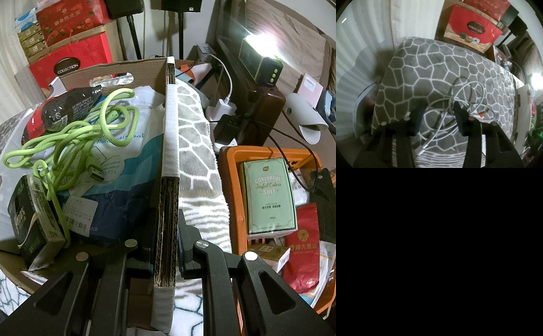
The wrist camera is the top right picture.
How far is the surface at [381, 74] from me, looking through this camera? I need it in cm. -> 26.0
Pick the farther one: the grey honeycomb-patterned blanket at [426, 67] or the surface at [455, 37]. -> surface at [455, 37]
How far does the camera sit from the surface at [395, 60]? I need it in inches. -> 5.5
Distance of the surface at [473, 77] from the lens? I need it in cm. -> 16.2
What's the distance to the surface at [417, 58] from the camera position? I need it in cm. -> 14.9
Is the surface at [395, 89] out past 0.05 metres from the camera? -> Yes.
